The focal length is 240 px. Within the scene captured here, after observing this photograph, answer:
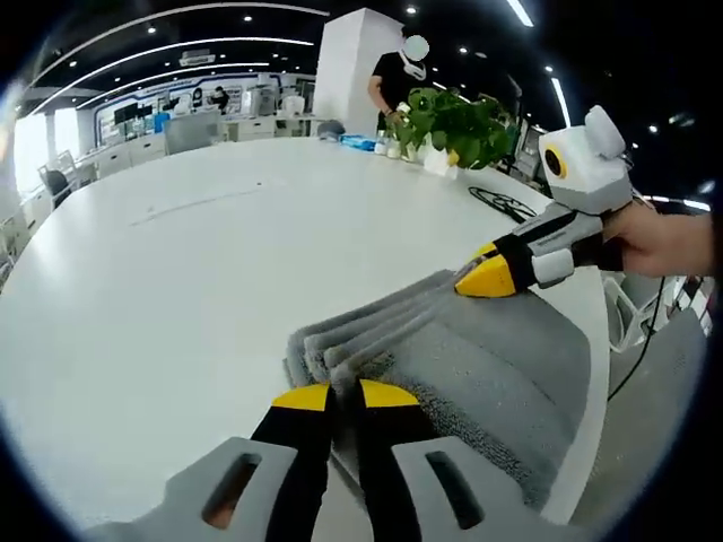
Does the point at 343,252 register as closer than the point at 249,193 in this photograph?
Yes

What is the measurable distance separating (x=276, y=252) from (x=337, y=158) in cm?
48.9

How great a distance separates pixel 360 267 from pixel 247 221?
158 millimetres

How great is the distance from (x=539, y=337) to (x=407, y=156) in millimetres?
627

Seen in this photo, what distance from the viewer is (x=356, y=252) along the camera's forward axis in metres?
0.257

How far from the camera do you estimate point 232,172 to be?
0.441 meters

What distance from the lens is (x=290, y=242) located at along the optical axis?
0.254 metres

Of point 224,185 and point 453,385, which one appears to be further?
point 224,185

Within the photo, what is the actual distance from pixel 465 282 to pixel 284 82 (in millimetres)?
6414

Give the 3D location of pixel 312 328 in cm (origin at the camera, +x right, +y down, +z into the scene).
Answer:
(-2.7, 3.2, 14.5)

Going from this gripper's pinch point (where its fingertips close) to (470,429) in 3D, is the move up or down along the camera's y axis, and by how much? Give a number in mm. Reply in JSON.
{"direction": "down", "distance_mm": 28}

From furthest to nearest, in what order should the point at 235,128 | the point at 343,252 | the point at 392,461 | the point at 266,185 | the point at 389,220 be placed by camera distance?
1. the point at 235,128
2. the point at 266,185
3. the point at 389,220
4. the point at 343,252
5. the point at 392,461

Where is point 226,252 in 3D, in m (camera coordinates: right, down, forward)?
(-0.134, -0.025, 0.223)

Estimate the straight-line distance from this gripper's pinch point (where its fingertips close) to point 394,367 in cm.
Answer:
2.5

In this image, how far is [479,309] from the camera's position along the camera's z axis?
16.5 cm

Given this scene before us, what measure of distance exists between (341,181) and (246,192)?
188 mm

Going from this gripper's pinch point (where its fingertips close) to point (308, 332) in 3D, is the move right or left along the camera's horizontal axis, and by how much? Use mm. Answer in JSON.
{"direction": "left", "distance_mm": 26}

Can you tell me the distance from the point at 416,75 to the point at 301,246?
1.747m

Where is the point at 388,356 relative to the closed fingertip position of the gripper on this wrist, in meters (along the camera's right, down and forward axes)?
(0.021, -0.004, 0.008)

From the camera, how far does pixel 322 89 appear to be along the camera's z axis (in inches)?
125.88

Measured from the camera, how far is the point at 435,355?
133mm

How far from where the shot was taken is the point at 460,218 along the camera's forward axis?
1.306 ft

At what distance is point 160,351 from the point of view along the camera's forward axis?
12.4 centimetres

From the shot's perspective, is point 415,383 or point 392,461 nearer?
point 392,461

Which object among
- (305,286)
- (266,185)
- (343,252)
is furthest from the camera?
(266,185)

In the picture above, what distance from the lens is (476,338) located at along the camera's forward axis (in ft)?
0.468

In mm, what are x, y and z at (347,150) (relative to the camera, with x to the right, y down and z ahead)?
(-28, -430, 746)
